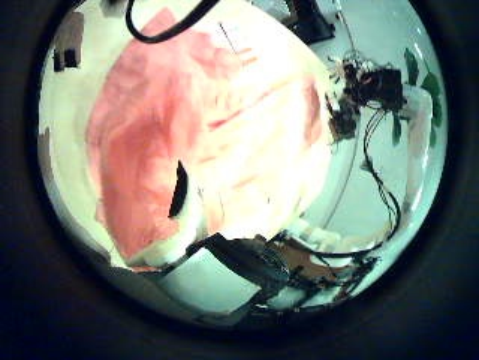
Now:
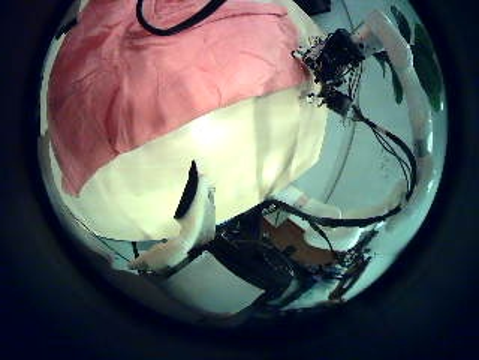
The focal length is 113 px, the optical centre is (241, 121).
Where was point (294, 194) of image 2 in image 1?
[301, 225]
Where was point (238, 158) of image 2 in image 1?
[264, 215]
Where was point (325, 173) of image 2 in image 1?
[327, 196]
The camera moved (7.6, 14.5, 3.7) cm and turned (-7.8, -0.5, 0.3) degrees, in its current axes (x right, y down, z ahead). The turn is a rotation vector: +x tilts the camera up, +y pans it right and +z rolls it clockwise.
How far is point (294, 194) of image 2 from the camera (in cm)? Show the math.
Match in image 1: (301, 225)
Lens distortion: too large to triangulate
Depth ≈ 40.5 cm
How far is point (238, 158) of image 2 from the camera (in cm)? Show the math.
Match in image 1: (264, 215)
Lens distortion: too large to triangulate
Depth ≈ 25.9 cm
